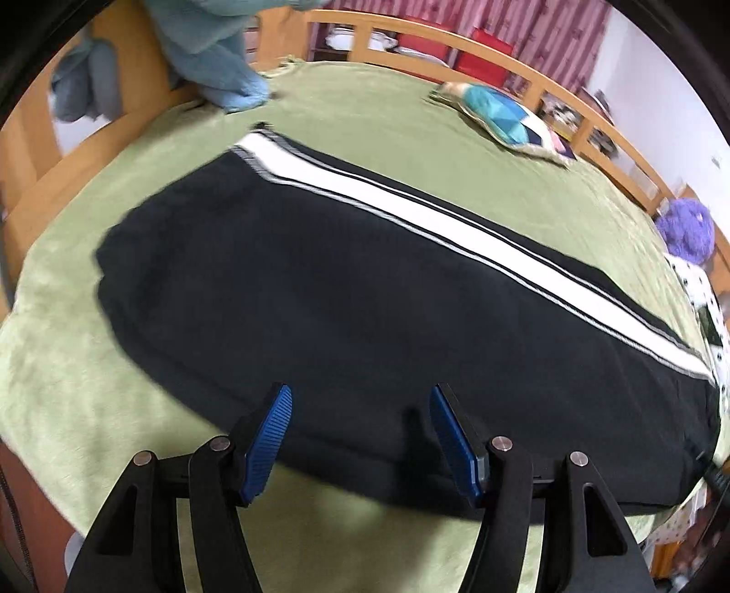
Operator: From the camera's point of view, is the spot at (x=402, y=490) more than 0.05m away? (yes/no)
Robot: Yes
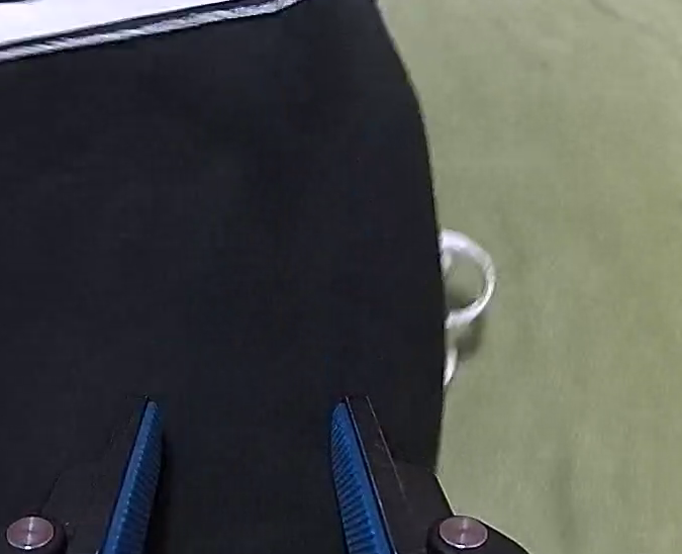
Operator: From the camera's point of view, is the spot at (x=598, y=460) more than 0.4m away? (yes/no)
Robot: No
